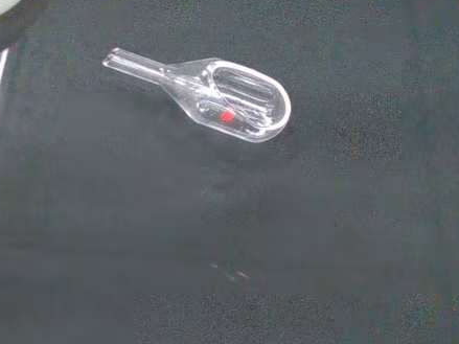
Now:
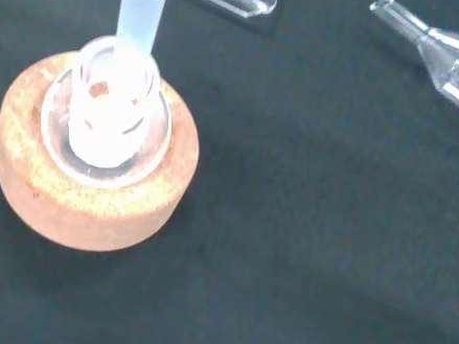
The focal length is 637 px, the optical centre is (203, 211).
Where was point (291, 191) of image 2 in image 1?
[26, 308]
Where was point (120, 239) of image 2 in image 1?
out of view
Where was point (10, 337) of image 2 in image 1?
out of view
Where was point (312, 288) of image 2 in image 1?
out of view
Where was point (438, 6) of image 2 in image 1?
[198, 21]
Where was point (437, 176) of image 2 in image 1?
[201, 224]
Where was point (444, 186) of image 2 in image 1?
[210, 233]
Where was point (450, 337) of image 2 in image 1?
out of view
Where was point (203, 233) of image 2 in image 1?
out of view
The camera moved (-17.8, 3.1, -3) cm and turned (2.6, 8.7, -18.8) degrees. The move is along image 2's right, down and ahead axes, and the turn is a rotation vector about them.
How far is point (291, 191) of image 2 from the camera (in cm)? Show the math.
Match in image 1: (26, 308)
Lens distortion: small
Without the rotation = (26, 308) rotated by (-2.6, -8.7, 18.8) degrees = (-112, 261)
Disparity in x = -112 − 291 = -403 px
Pixels from centre = -112 − 203 = -315 px
Depth = (focal length × move right − pixels from centre × move ahead) / disparity = (637 × (-17.8) − (-315) × (-3)) / (-403) = (-11338.6 − 945) / (-403) = -12283.6 / (-403) = 30.5 cm
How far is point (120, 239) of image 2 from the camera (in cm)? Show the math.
Match in image 1: out of view, so can't triangulate
Depth ≈ 25.4 cm
